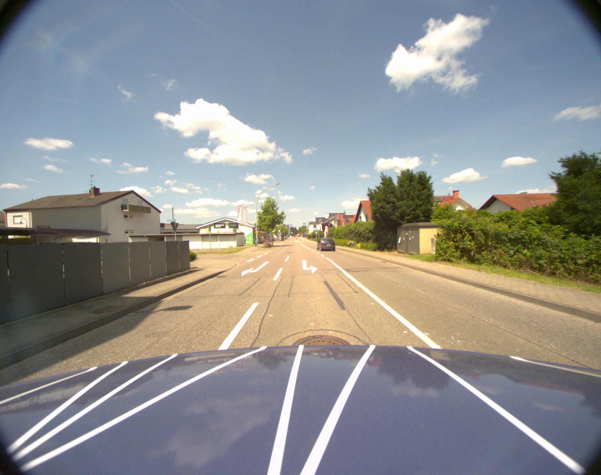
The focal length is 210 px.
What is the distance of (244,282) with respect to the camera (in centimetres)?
835

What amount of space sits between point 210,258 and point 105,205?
1129 inches

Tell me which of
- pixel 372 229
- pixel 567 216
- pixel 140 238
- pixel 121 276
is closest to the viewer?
pixel 121 276

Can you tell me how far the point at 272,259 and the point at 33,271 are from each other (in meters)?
12.4

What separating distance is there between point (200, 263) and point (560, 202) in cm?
2210

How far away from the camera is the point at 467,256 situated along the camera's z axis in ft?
33.6

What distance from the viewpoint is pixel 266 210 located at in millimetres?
35492

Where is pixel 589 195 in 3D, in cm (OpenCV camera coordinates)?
(1420, -219, 1040)

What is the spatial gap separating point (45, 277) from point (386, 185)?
17.0 m

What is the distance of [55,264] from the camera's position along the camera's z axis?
4680 mm

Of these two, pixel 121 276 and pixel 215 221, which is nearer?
pixel 121 276

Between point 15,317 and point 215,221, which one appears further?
point 215,221

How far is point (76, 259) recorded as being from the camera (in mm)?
5113

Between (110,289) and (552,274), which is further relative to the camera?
(552,274)

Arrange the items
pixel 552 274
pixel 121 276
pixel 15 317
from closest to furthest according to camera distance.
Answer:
1. pixel 15 317
2. pixel 121 276
3. pixel 552 274

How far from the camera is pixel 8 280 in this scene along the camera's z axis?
3936mm

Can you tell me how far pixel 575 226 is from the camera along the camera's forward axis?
35.0ft

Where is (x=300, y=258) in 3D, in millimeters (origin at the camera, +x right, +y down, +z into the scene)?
(-118, 1428, 15861)

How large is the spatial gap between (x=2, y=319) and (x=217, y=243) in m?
31.0

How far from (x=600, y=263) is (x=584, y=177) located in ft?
17.9

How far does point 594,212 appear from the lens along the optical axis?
1001 centimetres

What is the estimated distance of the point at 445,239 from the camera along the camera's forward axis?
1047 cm

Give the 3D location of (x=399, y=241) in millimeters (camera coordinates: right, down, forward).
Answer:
(7408, 105, 16059)
